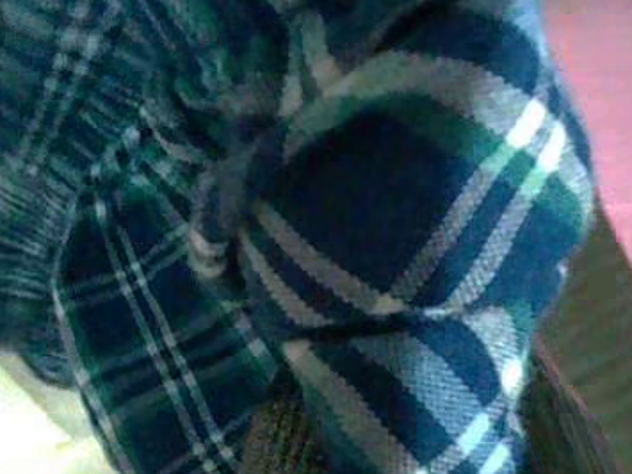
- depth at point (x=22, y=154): 13.8 cm.
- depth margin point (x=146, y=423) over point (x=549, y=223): 7.2 cm.
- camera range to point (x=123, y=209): 14.0 cm.
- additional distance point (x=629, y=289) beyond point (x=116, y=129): 36.5 cm.
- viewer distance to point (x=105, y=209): 14.1 cm.
